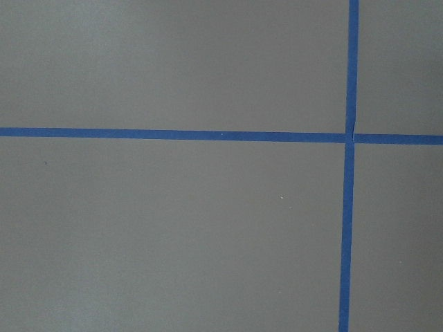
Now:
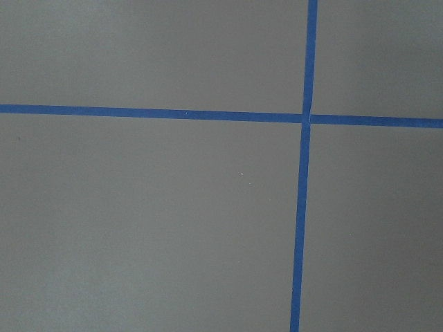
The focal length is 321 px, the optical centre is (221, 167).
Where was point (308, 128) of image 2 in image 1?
[352, 148]
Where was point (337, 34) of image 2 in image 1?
[380, 51]
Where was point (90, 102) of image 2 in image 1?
[119, 124]
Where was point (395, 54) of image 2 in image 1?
[441, 71]
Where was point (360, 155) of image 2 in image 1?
[408, 176]
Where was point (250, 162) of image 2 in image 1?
[290, 185]
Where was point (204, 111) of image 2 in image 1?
[241, 132]
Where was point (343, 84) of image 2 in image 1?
[388, 101]
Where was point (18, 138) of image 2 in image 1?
[42, 163]
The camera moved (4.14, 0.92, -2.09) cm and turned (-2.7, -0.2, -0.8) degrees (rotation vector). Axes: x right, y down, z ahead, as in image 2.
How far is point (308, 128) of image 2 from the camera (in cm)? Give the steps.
Match in image 1: (352, 148)
Lens distortion: small
With the camera's turn undone = (352, 148) rotated by (2.7, 0.2, 0.8) degrees = (354, 135)
Shift in x = 354 - 308 = 46 px
Pixels from centre = 354 - 221 = 133 px
Depth = (focal length · move right - pixels from centre · move ahead) / shift = (321 · 4.14 - 133 · (-2.09)) / 46 = (1328.94 - (-277.97)) / 46 = 1606.91 / 46 = 34.9 cm
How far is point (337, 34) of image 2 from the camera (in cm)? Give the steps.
Match in image 1: (380, 51)
Lens distortion: small
With the camera's turn undone = (380, 51) rotated by (2.7, 0.2, 0.8) degrees = (386, 36)
Shift in x = 386 - 337 = 49 px
Pixels from centre = 386 - 221 = 165 px
Depth = (focal length · move right - pixels from centre · move ahead) / shift = (321 · 4.14 - 165 · (-2.09)) / 49 = (1328.94 - (-344.85)) / 49 = 1673.79 / 49 = 34.2 cm
